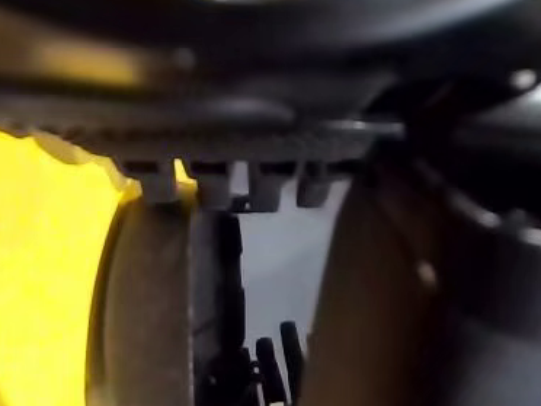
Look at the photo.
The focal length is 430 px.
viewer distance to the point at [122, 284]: 20 cm
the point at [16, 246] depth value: 13 cm
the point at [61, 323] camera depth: 17 cm
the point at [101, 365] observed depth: 21 cm
